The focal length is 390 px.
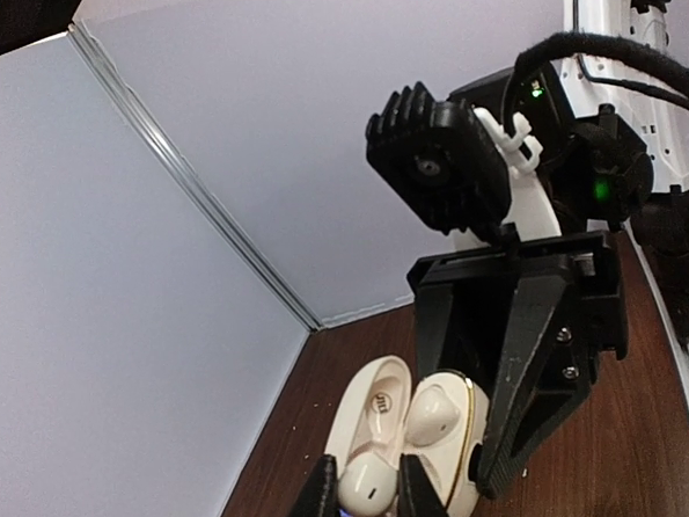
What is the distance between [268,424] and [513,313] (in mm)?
694

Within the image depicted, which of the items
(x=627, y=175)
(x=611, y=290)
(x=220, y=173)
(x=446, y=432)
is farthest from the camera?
(x=220, y=173)

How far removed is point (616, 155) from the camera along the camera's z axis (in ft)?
0.659

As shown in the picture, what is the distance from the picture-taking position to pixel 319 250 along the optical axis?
83.5cm

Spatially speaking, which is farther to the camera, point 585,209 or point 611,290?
point 585,209

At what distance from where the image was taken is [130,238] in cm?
68.3

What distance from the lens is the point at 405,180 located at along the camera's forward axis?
129 mm

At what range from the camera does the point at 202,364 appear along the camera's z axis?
70.9 centimetres

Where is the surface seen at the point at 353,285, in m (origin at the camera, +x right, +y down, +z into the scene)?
(0.020, 0.060, 0.860)

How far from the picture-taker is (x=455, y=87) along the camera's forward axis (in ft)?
1.781

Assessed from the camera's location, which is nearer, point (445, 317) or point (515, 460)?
point (515, 460)

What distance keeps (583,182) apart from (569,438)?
0.936ft

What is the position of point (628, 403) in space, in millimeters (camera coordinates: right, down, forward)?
(300, 153, 317)

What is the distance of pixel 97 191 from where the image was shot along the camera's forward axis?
0.653 meters

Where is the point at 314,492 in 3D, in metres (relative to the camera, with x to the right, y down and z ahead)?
(-0.007, 0.050, 0.074)

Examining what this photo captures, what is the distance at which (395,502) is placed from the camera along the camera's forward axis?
80 mm

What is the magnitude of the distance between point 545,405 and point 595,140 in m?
0.166

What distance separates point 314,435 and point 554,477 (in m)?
0.406

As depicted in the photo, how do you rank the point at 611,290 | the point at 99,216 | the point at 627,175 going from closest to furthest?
the point at 611,290, the point at 627,175, the point at 99,216

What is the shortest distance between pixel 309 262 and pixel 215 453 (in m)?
0.451

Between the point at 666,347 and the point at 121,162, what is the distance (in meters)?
0.963

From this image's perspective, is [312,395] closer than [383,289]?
Yes

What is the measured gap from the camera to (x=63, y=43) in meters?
0.644
